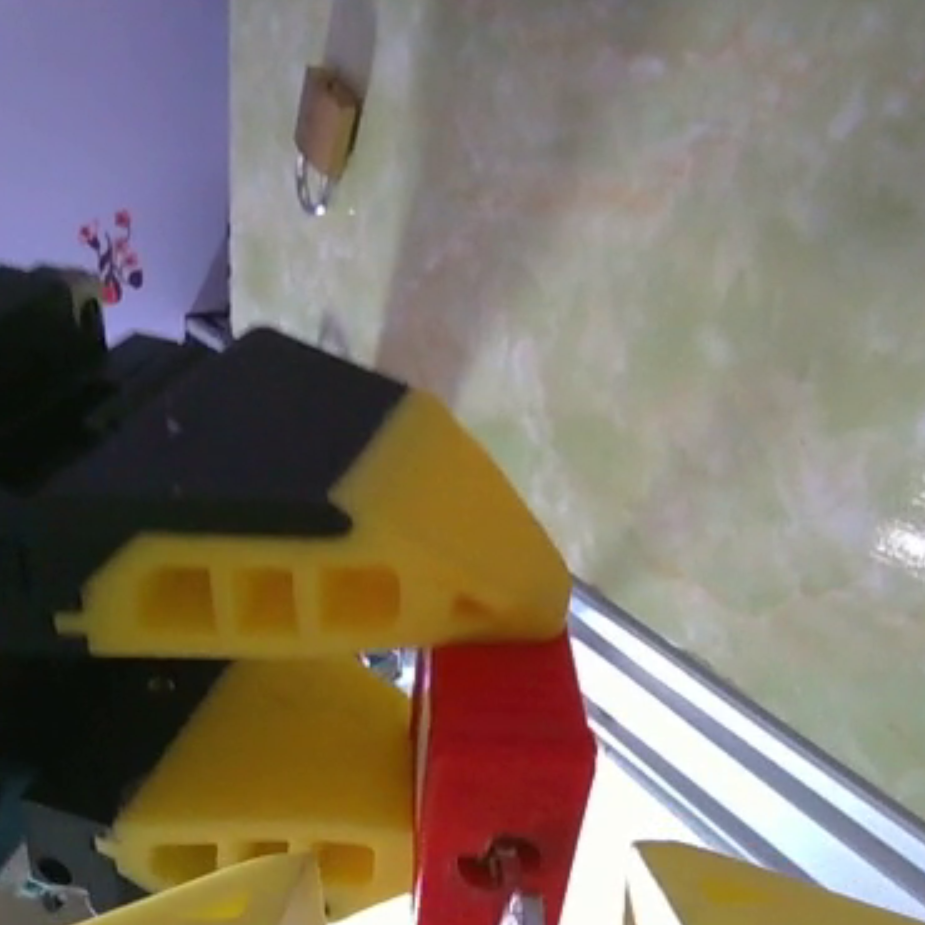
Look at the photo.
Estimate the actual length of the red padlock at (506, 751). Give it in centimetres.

3.3

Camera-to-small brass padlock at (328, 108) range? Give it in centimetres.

49.0

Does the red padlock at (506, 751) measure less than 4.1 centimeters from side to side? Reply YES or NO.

YES

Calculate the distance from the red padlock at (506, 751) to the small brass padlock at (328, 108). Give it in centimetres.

44.5

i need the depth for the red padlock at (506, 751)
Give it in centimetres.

11.6

